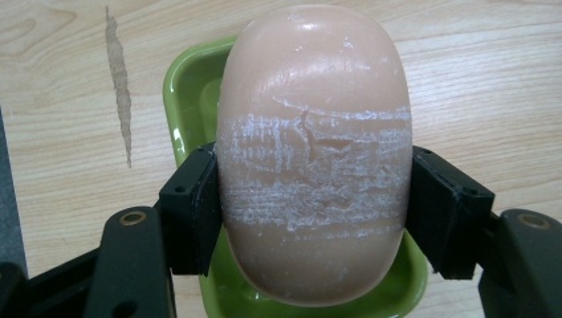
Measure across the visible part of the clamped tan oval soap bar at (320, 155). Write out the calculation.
Real span ≈ 5.3 cm
Edges: (218, 155), (410, 155)
Span in the image = 410 - 218 = 192 px
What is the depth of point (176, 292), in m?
0.157
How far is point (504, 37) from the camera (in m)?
0.149
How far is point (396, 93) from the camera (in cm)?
7.6
